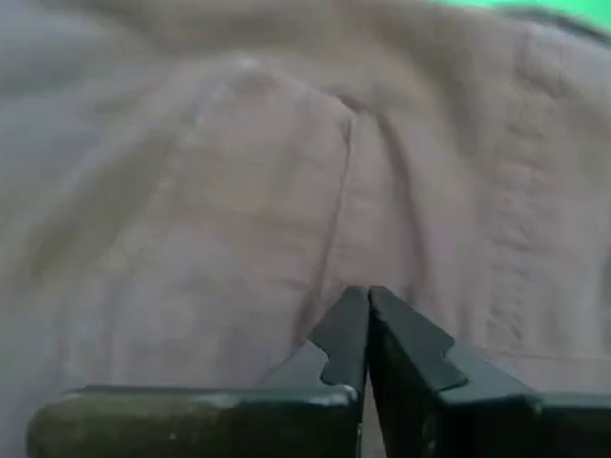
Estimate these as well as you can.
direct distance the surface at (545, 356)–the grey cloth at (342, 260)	6.7 centimetres
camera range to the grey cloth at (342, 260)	11.6 centimetres
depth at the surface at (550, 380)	11.9 centimetres
